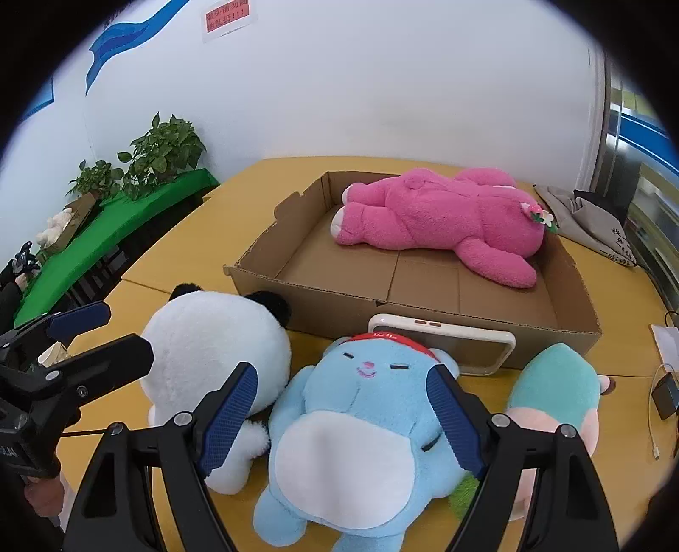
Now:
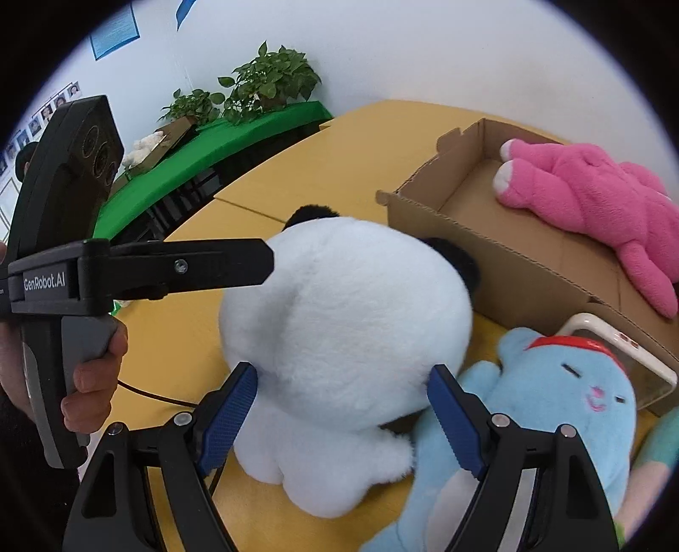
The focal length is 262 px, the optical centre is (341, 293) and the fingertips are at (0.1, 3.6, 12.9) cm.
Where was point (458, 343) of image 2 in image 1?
[280, 361]
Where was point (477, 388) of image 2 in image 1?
[299, 383]
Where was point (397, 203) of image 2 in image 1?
[234, 272]
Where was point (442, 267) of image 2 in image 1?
[258, 314]
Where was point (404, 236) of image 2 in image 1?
[234, 297]
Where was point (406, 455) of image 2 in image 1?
[261, 434]
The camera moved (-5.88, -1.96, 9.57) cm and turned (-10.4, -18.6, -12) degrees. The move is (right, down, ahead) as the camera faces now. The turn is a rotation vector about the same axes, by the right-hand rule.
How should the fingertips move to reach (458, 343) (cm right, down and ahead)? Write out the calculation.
Match in image 1: (280, 361)
Lens distortion: too large to triangulate
Depth by eye ≈ 12.7 cm
Right of the camera ≈ 6.2 cm
Down from the camera ≈ 2.6 cm
From the fingertips = (right, down, depth) - fingertips = (6.2, 2.6, 12.7) - (0.1, 3.6, 12.9) = (6.1, -1.0, -0.2) cm
Is that point where the fingertips would close? no
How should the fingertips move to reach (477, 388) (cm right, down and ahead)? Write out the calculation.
Match in image 1: (299, 383)
Lens distortion: too large to triangulate
Depth by eye ≈ 13.9 cm
Right of the camera ≈ 8.4 cm
Down from the camera ≈ 5.9 cm
From the fingertips = (right, down, depth) - fingertips = (8.4, 5.9, 13.9) - (0.1, 3.6, 12.9) = (8.3, 2.3, 1.0) cm
Is that point where the fingertips would close? no
